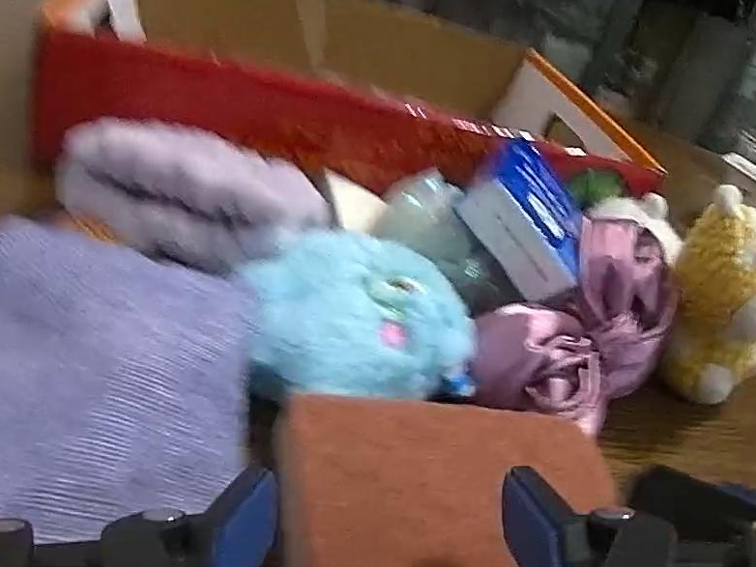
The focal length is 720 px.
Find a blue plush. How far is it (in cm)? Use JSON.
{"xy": [358, 318], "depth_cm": 23.3}
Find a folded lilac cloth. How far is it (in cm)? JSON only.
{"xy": [86, 395], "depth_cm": 17.8}
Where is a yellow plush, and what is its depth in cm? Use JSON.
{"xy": [734, 289], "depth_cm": 27.7}
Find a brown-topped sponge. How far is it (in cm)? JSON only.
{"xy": [435, 493], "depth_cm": 18.8}
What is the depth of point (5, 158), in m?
0.307
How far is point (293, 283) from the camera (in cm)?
24.6
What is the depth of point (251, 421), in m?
0.229
